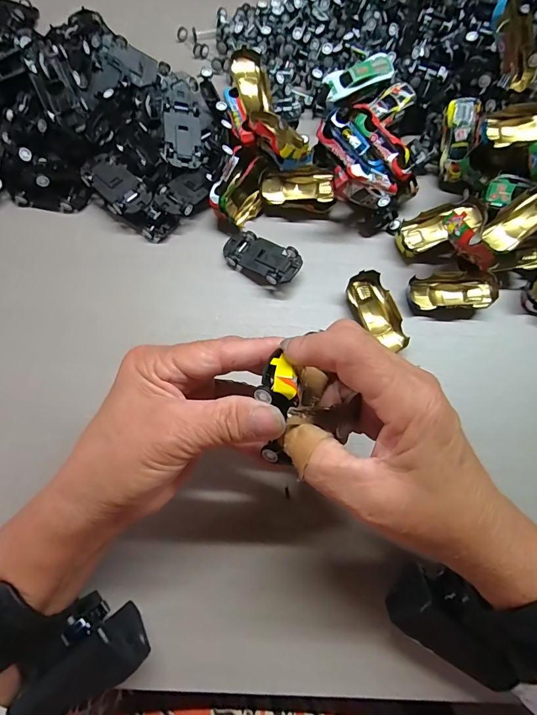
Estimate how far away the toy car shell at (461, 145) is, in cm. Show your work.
Endpoints: (463, 97), (455, 185)
Actual size: about 7.3 cm
Size in pixels = sqrt((463 - 455)^2 + (185 - 97)^2) = 88 px
Focal length: about 400 px
Distance = focal length * actual size / size in pixels = 400 * 7.3 / 88 = 33.2 cm
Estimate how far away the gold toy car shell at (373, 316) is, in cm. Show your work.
Endpoints: (355, 274), (398, 352)
Actual size: about 6.7 cm
Size in pixels = sqrt((398 - 355)^2 + (352 - 274)^2) = 89 px
Distance = focal length * actual size / size in pixels = 400 * 6.7 / 89 = 30.1 cm
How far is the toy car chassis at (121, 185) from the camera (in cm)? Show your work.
Endpoints: (94, 157), (143, 210)
Actual size: about 5.7 cm
Size in pixels = sqrt((143 - 94)^2 + (210 - 157)^2) = 72 px
Distance = focal length * actual size / size in pixels = 400 * 5.7 / 72 = 31.7 cm
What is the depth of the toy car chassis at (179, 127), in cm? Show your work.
Endpoints: (176, 75), (181, 168)
Actual size: about 7.7 cm
Size in pixels = sqrt((181 - 176)^2 + (168 - 75)^2) = 93 px
Distance = focal length * actual size / size in pixels = 400 * 7.7 / 93 = 33.1 cm
